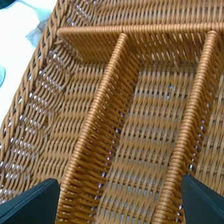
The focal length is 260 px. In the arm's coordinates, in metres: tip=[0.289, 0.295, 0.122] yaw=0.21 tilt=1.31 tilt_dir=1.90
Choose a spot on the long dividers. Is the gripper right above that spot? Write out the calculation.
Long dividers: pixel (93, 160)
Going straight down, the gripper lands at: (167, 210)
Error right in the image ~ -0.058 m
Error up in the image ~ 0.046 m
Image right, in the arm's axes = (cos(yaw), sin(yaw)) = (cos(0.21), sin(0.21)) = (0.978, 0.208)
Image up, in the arm's axes = (-sin(yaw), cos(yaw)) = (-0.208, 0.978)
Move = error right * image right + error up * image up = -0.058 * (0.978, 0.208) + 0.046 * (-0.208, 0.978) = (-0.066, 0.033) m
Target = tip + move = (0.289, 0.295) + (-0.066, 0.033) = (0.223, 0.328) m
Distance to move = sqrt((-0.066)**2 + 0.033**2) = 0.074 m
Lined up (within 0.02 m)? 0.074 >= 0.02, so no
